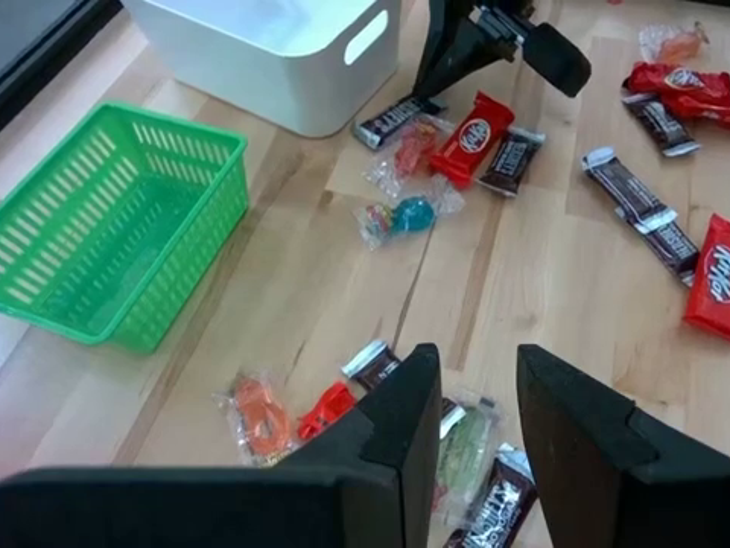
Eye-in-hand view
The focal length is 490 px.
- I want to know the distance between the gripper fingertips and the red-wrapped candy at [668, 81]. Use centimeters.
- 39.3 centimeters.
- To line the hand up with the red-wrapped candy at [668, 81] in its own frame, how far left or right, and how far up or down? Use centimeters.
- 18.2 centimeters to the right, then 7.1 centimeters up.
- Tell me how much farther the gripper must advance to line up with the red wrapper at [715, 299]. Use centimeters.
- 19.0 centimeters.
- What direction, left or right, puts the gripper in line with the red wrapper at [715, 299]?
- Right.
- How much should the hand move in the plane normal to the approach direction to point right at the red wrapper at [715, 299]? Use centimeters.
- 16.6 centimeters to the right, then 6.2 centimeters down.
